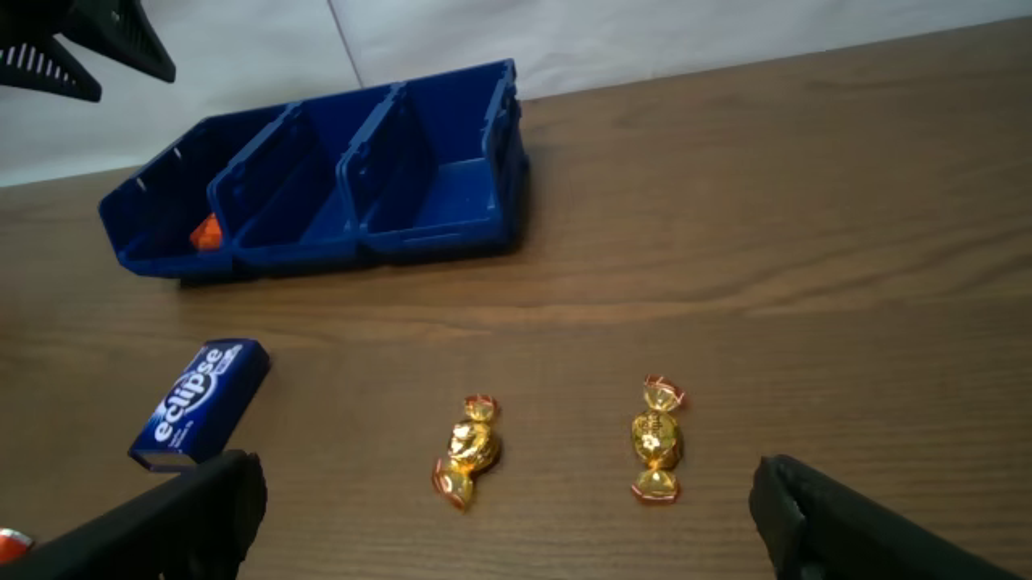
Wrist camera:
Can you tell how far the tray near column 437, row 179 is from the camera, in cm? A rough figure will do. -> Somewhere near 46 centimeters.
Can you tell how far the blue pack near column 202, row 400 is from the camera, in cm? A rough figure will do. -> Somewhere near 28 centimeters.
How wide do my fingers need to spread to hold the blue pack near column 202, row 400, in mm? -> Close to 42 millimeters.
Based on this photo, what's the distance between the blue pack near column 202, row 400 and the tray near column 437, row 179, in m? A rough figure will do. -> Roughly 0.26 meters.
